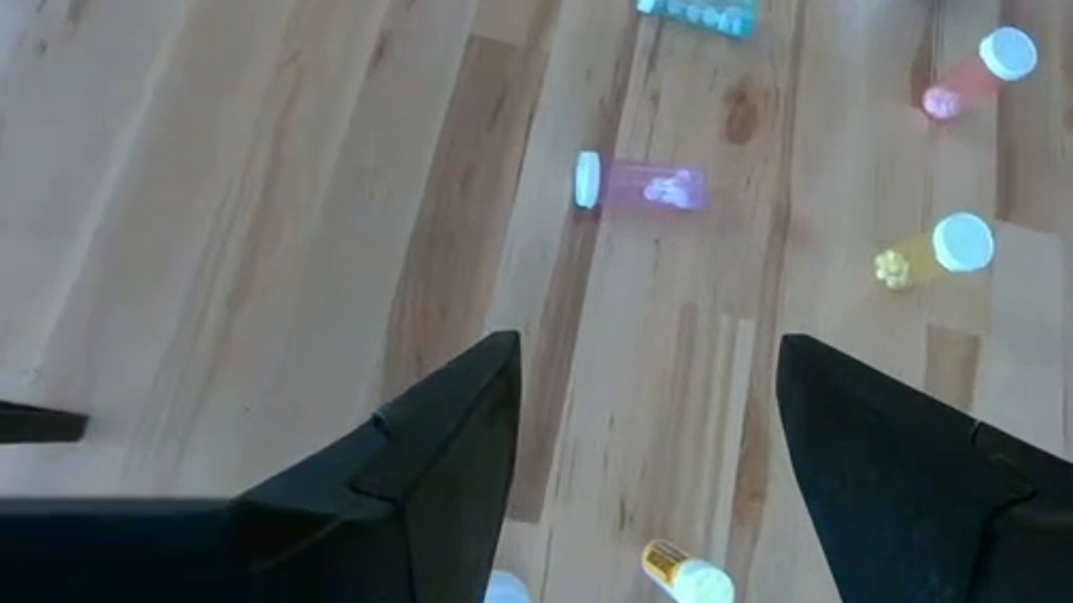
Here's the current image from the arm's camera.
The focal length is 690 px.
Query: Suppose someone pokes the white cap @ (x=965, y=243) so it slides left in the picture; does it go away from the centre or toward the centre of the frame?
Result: toward the centre
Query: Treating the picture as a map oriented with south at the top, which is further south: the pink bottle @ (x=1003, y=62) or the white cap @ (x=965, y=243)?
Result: the pink bottle
